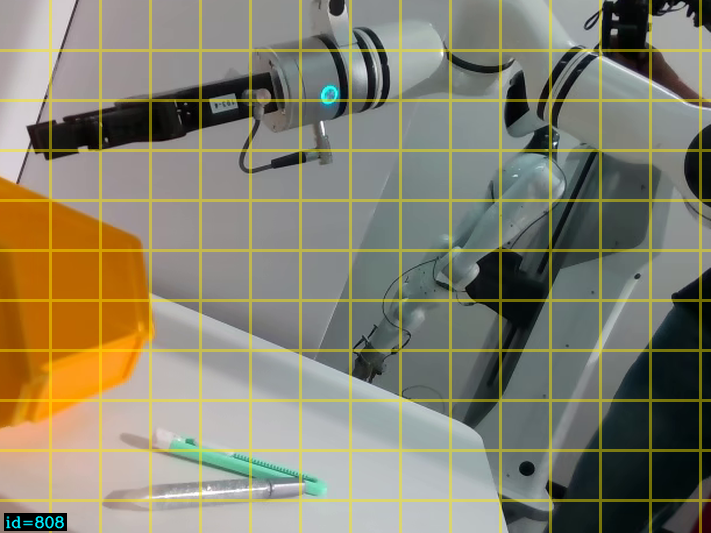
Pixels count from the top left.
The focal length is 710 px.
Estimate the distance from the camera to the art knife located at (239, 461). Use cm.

49

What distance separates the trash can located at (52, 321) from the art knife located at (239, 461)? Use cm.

17

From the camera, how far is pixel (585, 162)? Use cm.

197

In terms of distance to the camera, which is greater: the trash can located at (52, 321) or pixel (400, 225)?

pixel (400, 225)

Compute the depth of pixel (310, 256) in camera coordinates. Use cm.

84

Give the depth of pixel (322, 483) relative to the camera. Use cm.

51

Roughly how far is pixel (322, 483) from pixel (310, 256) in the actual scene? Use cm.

37

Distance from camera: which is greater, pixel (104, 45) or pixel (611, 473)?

pixel (611, 473)

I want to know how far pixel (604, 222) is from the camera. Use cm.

191

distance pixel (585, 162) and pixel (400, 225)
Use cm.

59

